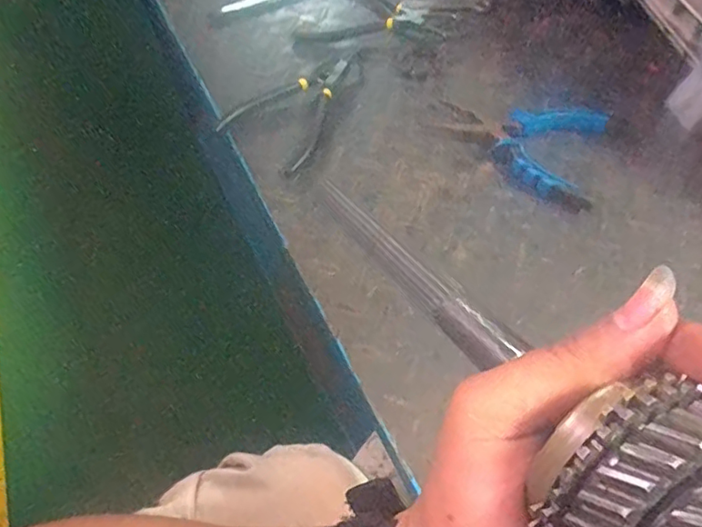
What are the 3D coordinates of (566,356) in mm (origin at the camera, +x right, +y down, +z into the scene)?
(65, 28, 168)

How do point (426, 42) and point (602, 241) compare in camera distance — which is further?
point (426, 42)

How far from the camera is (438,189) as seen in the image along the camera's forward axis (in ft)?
1.491

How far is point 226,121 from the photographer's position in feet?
1.602

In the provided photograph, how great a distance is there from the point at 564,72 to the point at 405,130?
6.41 inches

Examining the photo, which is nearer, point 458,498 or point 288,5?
point 458,498

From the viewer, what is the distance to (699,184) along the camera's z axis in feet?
1.435

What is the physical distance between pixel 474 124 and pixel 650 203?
15.1cm

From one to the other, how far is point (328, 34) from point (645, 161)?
1.046 feet

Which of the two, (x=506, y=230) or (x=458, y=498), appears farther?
(x=506, y=230)

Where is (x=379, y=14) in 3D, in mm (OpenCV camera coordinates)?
(29, -256, 576)

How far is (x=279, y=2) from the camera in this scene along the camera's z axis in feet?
1.960

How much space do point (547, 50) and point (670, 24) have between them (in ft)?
0.345

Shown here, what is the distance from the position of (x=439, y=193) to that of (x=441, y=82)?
0.127m

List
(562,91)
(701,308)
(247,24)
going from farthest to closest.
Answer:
(247,24)
(562,91)
(701,308)

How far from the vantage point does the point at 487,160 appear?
1.505ft

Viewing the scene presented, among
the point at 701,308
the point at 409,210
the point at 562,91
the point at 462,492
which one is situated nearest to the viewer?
the point at 462,492

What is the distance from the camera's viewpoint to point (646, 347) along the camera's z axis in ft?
0.521

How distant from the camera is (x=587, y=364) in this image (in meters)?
0.164

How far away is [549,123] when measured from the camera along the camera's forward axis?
18.65 inches

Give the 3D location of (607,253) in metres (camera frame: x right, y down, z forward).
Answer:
(0.188, -0.008, 0.410)

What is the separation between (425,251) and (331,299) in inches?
3.22

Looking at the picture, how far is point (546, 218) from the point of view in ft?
1.406
